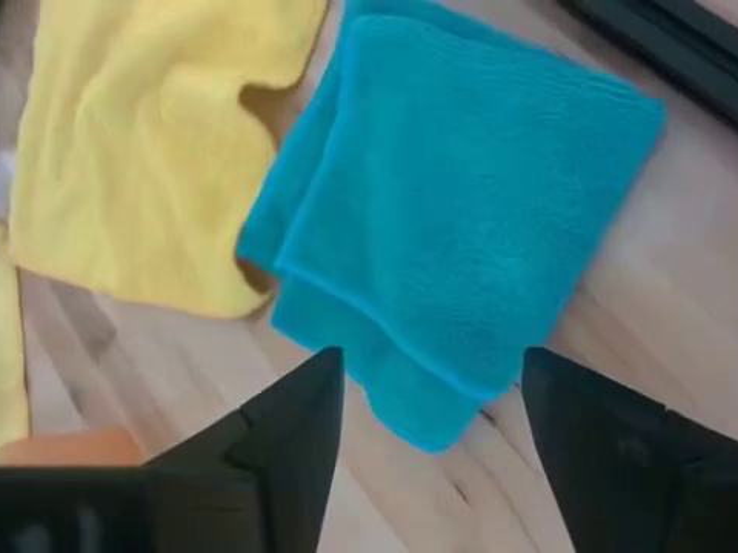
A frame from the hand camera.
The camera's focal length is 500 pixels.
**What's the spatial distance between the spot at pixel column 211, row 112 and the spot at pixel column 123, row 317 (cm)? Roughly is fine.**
16 cm.

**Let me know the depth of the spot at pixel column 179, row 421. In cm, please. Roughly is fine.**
33 cm.

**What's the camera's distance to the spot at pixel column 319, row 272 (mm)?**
245 mm.

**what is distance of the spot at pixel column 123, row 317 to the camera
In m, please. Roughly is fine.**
0.35 m.

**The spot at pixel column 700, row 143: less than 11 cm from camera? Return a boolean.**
False

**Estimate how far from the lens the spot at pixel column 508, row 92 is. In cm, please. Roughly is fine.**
19 cm.

